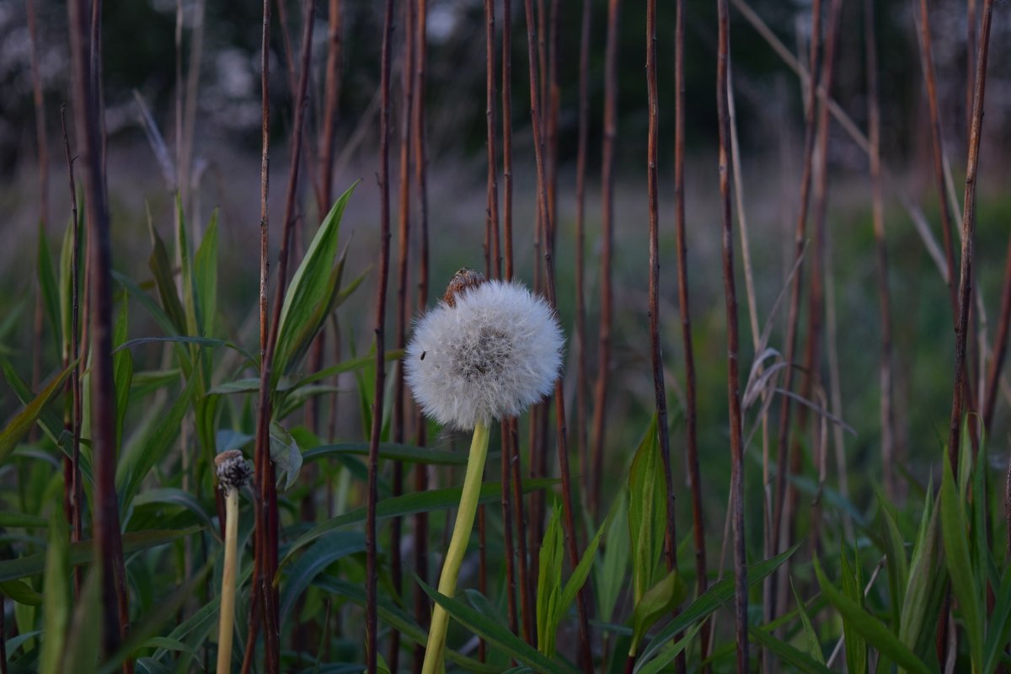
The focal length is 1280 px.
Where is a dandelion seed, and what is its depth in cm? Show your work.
Position in the image: (484, 351)
Edge pixels: (419, 402), (546, 303)
Apparent span = sqrt((546 - 419)**2 + (402 - 303)**2) = 161 px
Physical span ~ 4.4 cm
Depth = focal length * physical span / apparent span = 1280 * 4.4 / 161 = 35.0 cm
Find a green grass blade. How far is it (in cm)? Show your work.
Position in the image: (960, 563)
Edge pixels: (944, 462), (979, 664)
Apparent span = sqrt((979 - 944)**2 + (664 - 462)**2) = 205 px
Physical span ~ 5.5 cm
Depth = focal length * physical span / apparent span = 1280 * 5.5 / 205 = 34.3 cm
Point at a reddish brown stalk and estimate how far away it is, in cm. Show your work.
Position in the image: (76, 351)
Edge pixels: (64, 105), (76, 594)
Apparent span = sqrt((76 - 64)**2 + (594 - 105)**2) = 489 px
Physical span ~ 13.7 cm
Depth = focal length * physical span / apparent span = 1280 * 13.7 / 489 = 35.9 cm
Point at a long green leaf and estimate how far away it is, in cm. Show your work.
Position in the image: (409, 506)
Edge pixels: (0, 579), (554, 482)
Apparent span = sqrt((554 - 0)**2 + (579 - 482)**2) = 562 px
Physical span ~ 17.7 cm
Depth = focal length * physical span / apparent span = 1280 * 17.7 / 562 = 40.3 cm
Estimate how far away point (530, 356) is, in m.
0.35
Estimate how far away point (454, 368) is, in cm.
34.8
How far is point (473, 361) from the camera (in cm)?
34.7
